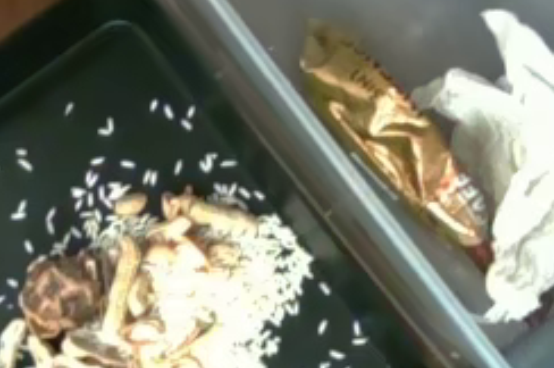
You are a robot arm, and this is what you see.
**Placing cropped thumbnails of the white tissue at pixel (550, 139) and the foil wrapper side by side in their original left-to-right order, which would be at the right end, the foil wrapper or the white tissue?**
the white tissue

**If the photo were flipped horizontally, which side would the shallow black tray at pixel (96, 67) be on, right or left?**
right

**If a pointer landed on the white tissue when it was meant for the foil wrapper, which direction would correct it, left or right?**
left

**Is the pixel column number of the shallow black tray at pixel (96, 67) lower than that of the image's centre column?**
yes

